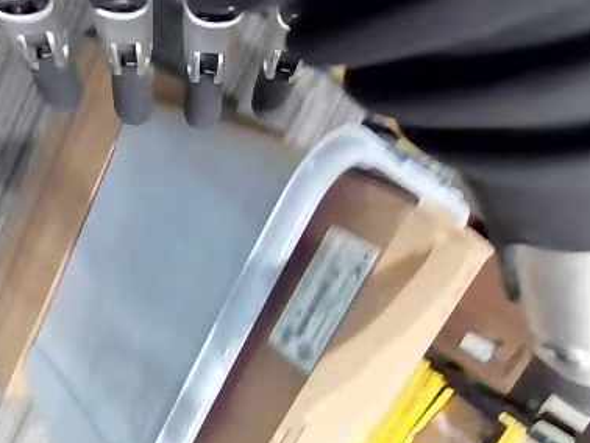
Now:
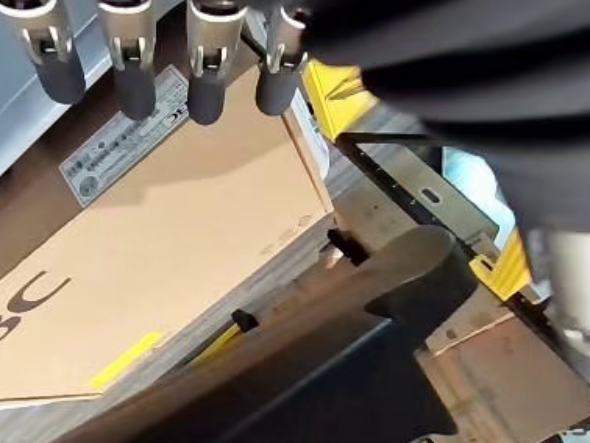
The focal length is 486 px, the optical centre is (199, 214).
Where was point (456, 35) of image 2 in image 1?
on the gripper
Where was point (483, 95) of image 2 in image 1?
on the gripper
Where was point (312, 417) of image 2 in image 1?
on the gripper
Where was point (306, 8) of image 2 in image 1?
on the gripper
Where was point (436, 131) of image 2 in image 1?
on the gripper
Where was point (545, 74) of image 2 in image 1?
on the gripper
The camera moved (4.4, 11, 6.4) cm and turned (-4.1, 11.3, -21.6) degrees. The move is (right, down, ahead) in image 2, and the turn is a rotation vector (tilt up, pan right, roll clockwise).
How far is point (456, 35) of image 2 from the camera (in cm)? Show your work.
Same point in image 1: it moves with the camera, so can't triangulate
Depth by eye ≈ 5.8 cm
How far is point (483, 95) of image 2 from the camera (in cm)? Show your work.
Same point in image 1: it moves with the camera, so can't triangulate
Depth by eye ≈ 6.7 cm
